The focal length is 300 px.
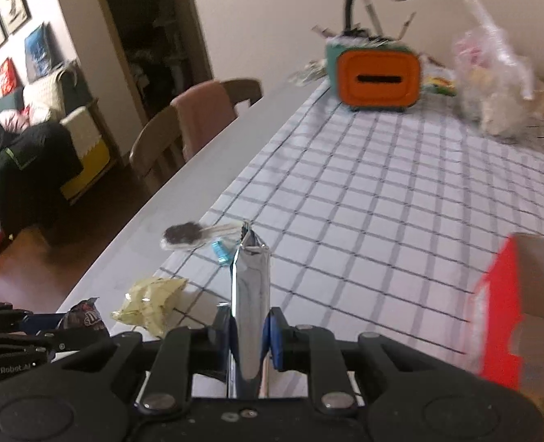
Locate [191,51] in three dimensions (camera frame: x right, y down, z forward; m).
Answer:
(-0.745, -1.662, 2.538)

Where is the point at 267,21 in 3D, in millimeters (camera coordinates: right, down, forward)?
(-2, -737, 943)

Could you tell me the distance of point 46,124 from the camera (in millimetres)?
1307

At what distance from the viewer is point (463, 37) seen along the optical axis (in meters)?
0.445

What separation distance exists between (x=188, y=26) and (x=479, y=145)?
271.0cm

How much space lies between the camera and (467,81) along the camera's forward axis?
493 millimetres

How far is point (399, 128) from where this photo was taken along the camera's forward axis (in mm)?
555

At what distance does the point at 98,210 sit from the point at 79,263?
0.436 metres

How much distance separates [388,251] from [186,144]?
1.954 ft

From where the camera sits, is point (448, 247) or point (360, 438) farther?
point (448, 247)

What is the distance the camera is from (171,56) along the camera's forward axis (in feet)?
9.214

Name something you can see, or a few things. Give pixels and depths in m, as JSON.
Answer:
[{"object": "long silver-and-black snack bar", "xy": [250, 291], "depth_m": 0.118}, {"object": "pink cloth", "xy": [203, 120], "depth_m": 0.749}, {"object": "red box", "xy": [501, 304], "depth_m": 0.201}]

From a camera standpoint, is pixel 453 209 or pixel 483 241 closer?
pixel 483 241

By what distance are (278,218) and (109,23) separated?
209.0 cm

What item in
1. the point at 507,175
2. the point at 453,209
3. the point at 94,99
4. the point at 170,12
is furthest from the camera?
the point at 170,12

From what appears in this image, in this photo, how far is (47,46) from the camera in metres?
1.335

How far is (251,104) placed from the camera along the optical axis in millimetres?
843

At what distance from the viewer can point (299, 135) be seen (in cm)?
55.9
